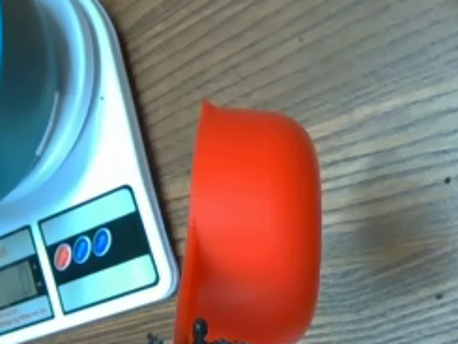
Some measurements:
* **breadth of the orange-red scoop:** 3.0 cm
